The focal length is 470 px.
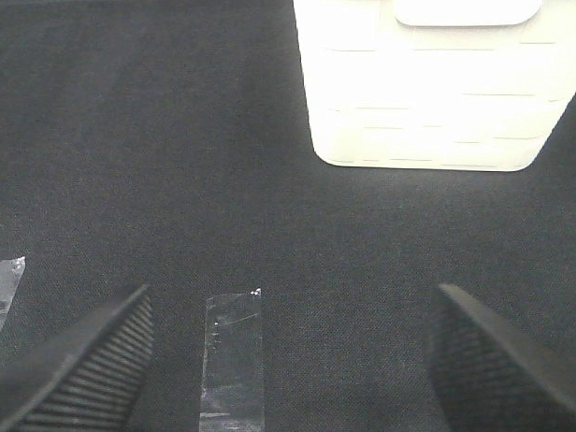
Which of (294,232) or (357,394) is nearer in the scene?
(357,394)

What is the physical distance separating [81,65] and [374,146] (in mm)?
393

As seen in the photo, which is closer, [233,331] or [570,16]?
[570,16]

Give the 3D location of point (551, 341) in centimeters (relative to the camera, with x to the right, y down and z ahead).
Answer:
(19.1, 9.1, 34.7)

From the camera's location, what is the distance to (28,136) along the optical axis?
51.3 centimetres

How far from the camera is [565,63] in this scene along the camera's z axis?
1.095ft

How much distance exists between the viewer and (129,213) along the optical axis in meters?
0.441

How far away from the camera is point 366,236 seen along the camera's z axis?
411 mm

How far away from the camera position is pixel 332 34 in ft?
1.096

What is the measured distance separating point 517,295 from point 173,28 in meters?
0.528

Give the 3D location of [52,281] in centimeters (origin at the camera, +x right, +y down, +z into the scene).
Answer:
(-19.8, 5.5, 40.1)

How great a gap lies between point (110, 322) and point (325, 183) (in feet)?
1.204

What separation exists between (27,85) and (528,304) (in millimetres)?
587

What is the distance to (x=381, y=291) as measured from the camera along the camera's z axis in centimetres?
37.9

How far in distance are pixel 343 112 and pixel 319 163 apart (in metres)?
0.078

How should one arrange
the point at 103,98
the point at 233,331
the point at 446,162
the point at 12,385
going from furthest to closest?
1. the point at 103,98
2. the point at 446,162
3. the point at 233,331
4. the point at 12,385

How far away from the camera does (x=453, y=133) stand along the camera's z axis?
40.8 centimetres

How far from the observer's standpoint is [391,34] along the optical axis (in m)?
0.328

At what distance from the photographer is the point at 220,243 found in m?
0.414

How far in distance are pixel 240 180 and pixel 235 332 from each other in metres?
0.156

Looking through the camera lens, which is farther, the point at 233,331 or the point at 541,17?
the point at 233,331

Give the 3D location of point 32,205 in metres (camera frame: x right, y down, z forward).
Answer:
(-0.245, -0.011, 0.452)

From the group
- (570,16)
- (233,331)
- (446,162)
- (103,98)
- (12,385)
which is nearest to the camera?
(12,385)
